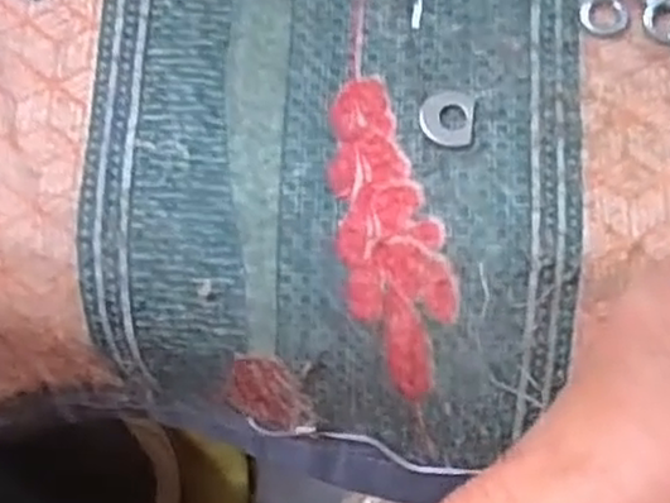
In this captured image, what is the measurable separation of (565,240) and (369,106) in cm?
6.7

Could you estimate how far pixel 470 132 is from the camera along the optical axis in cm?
25.8

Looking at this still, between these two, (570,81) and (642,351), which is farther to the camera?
(570,81)

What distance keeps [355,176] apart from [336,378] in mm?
60

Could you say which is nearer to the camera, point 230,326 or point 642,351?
point 642,351

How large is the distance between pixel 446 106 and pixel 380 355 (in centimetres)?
7.4

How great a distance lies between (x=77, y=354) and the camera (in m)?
0.280

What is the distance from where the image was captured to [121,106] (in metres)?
0.259

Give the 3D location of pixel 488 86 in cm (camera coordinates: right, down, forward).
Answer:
(4.5, -4.8, 26.1)

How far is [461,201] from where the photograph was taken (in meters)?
0.252

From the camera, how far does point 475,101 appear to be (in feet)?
0.852

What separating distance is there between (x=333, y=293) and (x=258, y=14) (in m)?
0.086

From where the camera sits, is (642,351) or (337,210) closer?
(642,351)

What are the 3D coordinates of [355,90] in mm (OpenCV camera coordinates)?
(6, -47, 261)

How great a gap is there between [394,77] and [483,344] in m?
0.081

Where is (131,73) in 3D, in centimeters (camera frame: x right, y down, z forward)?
(-5.9, -5.2, 26.2)

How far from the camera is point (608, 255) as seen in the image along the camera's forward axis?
24.8 centimetres

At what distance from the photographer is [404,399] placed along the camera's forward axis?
26.7cm

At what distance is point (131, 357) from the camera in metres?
0.272

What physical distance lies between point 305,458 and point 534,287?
10.1cm

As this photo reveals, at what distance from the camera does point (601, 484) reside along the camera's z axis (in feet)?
0.624
